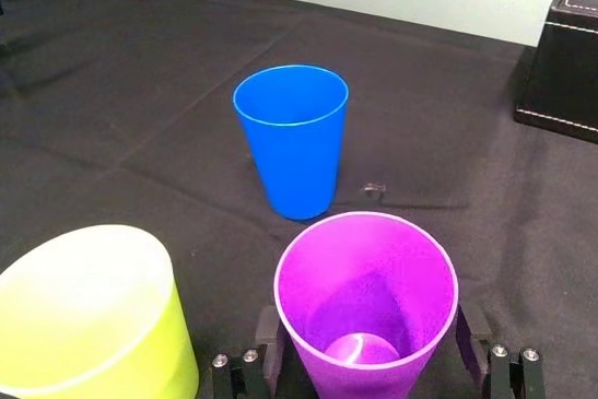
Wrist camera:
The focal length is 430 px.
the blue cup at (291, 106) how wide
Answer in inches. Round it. 2
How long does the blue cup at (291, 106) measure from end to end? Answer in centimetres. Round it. 9
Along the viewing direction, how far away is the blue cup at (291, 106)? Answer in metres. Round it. 0.28
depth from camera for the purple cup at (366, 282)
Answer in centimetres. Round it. 18
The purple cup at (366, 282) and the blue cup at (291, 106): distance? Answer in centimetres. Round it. 14
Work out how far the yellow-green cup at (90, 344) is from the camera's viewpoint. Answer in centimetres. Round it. 19
